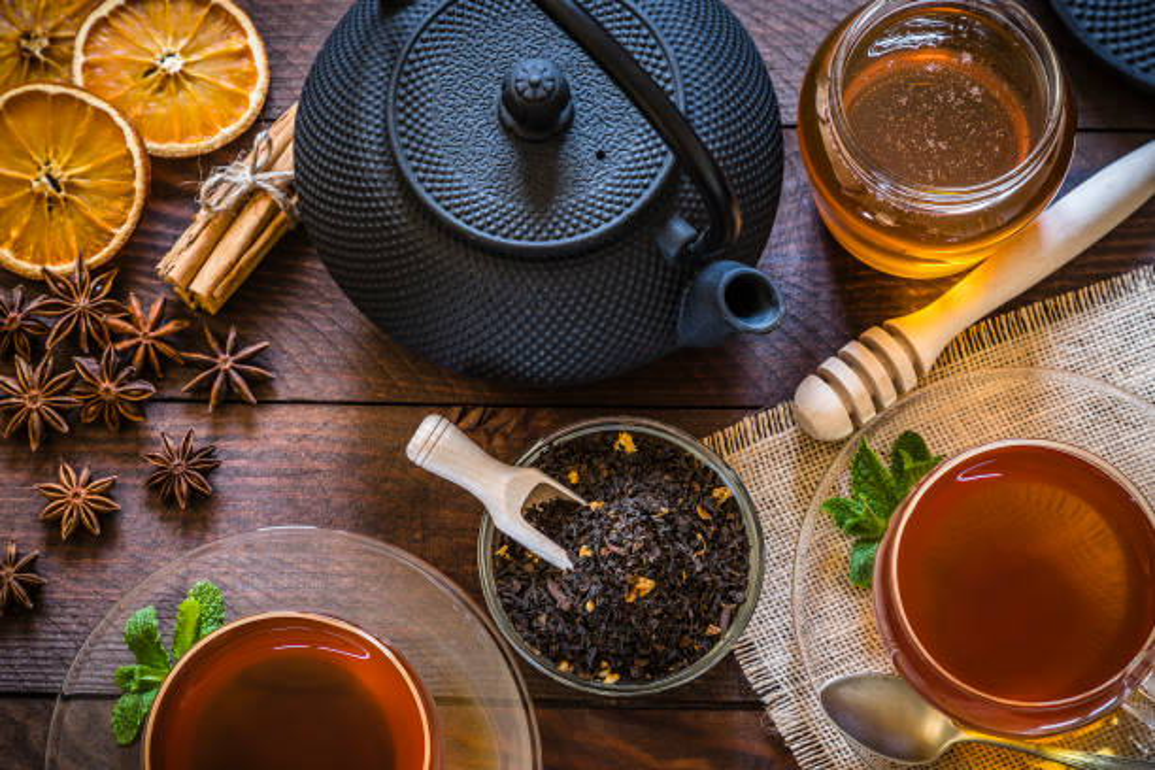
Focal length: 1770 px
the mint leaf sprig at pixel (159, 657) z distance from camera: 19.2 in.
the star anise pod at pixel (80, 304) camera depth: 21.9 in.
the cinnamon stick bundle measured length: 2.8 in.
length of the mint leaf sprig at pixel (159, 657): 1.9 in.
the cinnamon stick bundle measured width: 1.0 in.
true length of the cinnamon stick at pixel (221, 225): 2.7 in.
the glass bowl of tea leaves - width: 3.3 in.
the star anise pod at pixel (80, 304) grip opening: 1.2 in.
